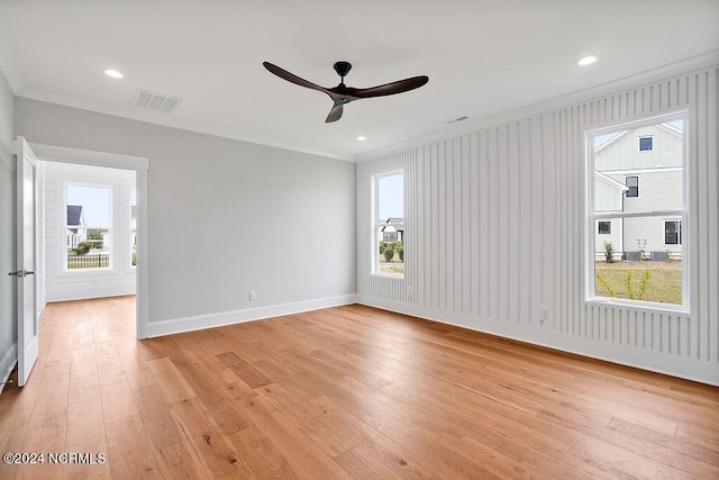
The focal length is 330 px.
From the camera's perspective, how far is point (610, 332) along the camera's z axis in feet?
10.5

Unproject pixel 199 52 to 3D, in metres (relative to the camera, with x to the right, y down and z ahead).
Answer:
(-1.27, -1.48, 2.60)

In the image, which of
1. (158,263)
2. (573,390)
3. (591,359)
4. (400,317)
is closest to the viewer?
(573,390)

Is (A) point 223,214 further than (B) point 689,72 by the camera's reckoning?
Yes

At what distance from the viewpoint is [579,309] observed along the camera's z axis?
338 centimetres

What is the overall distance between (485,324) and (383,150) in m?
3.12

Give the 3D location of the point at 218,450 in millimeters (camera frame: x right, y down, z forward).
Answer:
(-799, 1191, 1863)

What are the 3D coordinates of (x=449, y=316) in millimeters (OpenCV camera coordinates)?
(1250, 1056, 4543)

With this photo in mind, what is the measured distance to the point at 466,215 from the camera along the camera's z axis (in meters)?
4.34

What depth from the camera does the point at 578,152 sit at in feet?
11.1

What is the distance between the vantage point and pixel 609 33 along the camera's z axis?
234 cm

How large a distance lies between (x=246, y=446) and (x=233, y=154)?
3805 millimetres

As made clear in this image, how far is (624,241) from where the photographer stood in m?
3.24

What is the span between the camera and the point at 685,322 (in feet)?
9.14

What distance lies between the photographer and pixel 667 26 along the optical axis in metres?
2.28

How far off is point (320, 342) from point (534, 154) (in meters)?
3.23

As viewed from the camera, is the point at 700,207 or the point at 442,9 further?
the point at 700,207

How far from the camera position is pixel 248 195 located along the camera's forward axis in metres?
4.78

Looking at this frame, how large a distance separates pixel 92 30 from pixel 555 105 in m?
4.14

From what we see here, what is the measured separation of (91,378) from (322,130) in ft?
12.1

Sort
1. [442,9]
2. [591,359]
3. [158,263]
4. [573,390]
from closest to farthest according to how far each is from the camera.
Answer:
[442,9], [573,390], [591,359], [158,263]

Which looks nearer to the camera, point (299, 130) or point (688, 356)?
point (688, 356)

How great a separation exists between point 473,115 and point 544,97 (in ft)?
2.52
